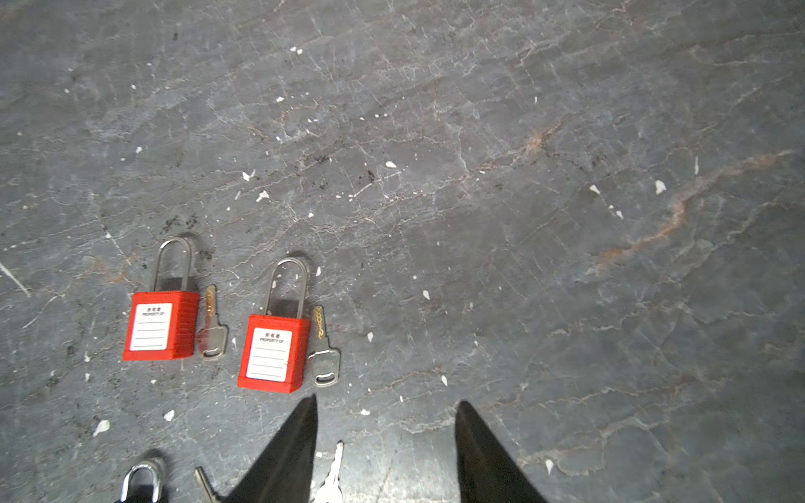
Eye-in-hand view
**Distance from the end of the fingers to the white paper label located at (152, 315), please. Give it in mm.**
199

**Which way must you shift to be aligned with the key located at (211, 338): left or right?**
left

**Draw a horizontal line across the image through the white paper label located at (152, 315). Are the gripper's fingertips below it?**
yes

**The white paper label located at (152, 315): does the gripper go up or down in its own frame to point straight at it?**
down

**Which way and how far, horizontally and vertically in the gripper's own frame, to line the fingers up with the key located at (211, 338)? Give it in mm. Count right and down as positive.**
-130, 65

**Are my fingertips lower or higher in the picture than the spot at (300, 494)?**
higher

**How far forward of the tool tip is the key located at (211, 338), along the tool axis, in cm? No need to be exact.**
10

